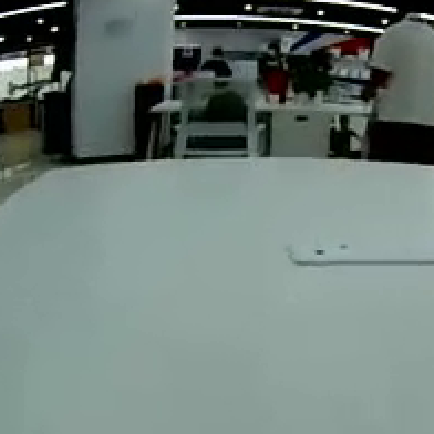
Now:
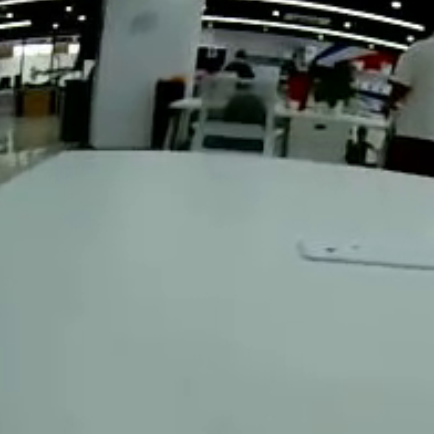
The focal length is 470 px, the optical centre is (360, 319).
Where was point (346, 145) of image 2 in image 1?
[329, 134]
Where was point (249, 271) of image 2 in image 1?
[242, 280]
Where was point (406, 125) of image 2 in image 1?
[387, 109]
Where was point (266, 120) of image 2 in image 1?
[248, 117]
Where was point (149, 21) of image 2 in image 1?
[122, 26]
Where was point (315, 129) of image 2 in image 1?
[297, 121]
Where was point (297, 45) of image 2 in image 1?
[273, 37]
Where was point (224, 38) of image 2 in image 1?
[199, 37]
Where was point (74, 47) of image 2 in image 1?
[49, 59]
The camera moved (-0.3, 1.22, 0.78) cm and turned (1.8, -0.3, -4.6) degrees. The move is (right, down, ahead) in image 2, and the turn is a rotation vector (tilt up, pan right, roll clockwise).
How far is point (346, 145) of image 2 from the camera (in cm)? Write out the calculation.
Match in image 1: (329, 134)
Lens distortion: too large to triangulate
Depth ~ 328.4 cm
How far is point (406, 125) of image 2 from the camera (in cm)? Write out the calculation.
Match in image 1: (387, 109)
Lens distortion: too large to triangulate
Depth ~ 252.9 cm
